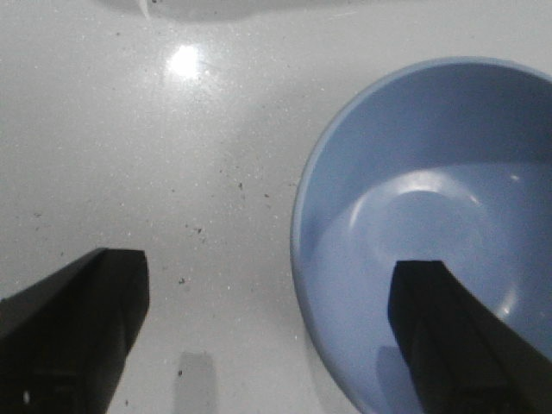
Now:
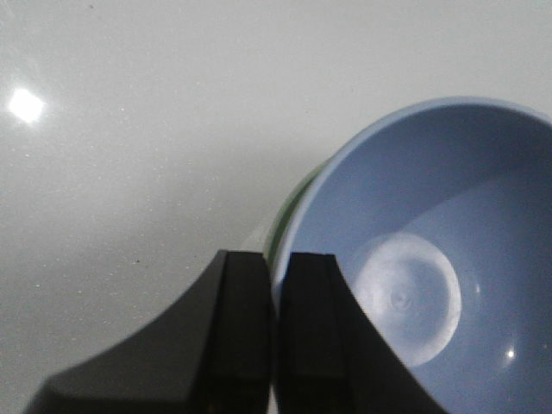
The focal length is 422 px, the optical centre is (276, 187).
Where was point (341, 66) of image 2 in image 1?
out of view
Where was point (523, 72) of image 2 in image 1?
out of view
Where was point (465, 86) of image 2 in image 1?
out of view
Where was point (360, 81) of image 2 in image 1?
out of view
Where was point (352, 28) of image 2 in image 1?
out of view
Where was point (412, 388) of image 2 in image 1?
on the gripper
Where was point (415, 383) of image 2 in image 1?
on the gripper
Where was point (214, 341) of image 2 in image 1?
on the gripper
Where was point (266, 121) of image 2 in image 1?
out of view
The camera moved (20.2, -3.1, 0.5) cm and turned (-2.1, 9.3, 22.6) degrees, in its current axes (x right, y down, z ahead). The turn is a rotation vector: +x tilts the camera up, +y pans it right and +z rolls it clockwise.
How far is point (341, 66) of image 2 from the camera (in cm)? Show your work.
Same point in image 1: out of view, so can't triangulate
Estimated depth ≈ 25.8 cm
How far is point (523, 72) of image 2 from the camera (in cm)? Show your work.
Same point in image 1: out of view, so can't triangulate
Estimated depth ≈ 27.6 cm
